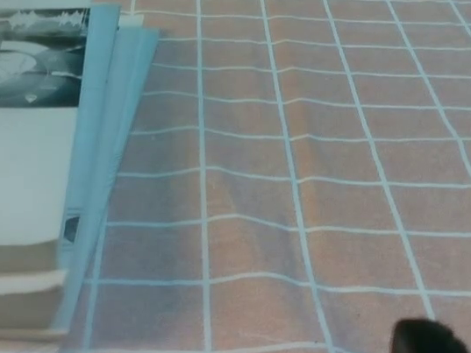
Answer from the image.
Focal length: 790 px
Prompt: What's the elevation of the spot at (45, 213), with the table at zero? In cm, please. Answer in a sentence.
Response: Its height is 3.1 cm.

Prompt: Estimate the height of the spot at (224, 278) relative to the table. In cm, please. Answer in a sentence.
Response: It's 0.0 cm up.

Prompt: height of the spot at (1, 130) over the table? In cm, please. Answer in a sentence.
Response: It's 3.1 cm up.

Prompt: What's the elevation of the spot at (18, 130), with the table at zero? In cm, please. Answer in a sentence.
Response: It's 3.1 cm up.

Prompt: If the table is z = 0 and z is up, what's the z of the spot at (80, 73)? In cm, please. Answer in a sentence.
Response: Its height is 3.3 cm.

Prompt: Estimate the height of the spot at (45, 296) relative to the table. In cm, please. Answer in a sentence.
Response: Its height is 1.9 cm.

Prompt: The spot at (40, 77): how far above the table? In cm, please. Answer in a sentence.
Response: Its height is 3.3 cm.

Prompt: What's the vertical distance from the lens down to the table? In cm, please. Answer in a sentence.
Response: The camera is at 22.6 cm.

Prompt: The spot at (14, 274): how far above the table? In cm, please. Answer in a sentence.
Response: It's 2.3 cm up.

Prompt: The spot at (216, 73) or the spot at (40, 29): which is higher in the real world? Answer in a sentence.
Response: It's the spot at (40, 29).

